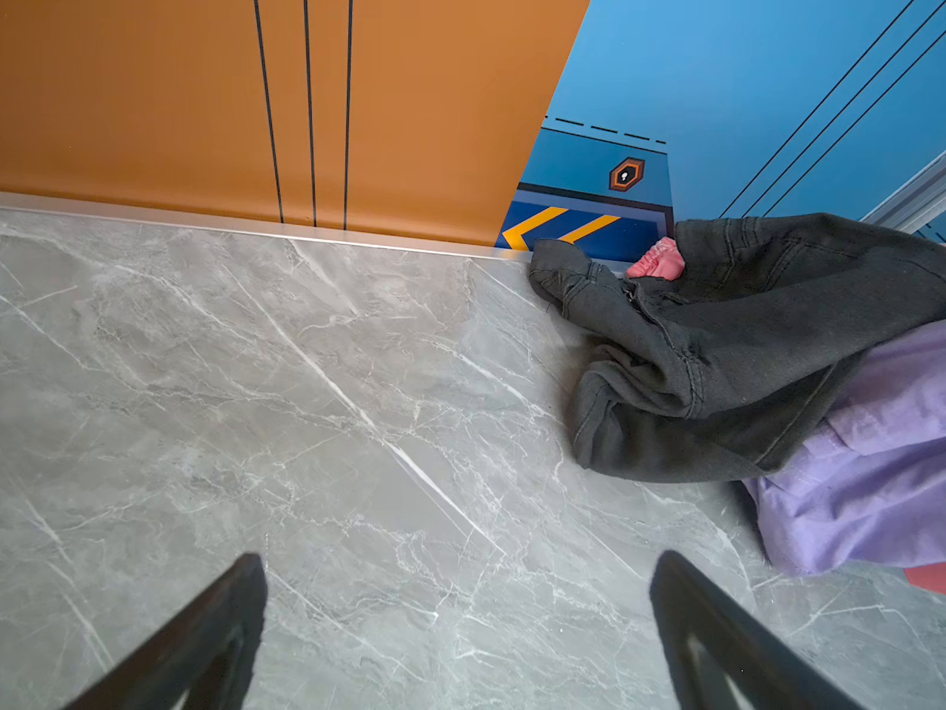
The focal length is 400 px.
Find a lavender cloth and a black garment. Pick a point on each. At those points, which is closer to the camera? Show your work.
Lavender cloth: pixel (912, 484), depth ≈ 31.5 cm
Black garment: pixel (726, 358), depth ≈ 35.2 cm
Comparison: 31.5 < 35.2
Closer: lavender cloth
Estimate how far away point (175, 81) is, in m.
0.355
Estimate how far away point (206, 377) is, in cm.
34.1
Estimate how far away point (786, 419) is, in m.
0.341
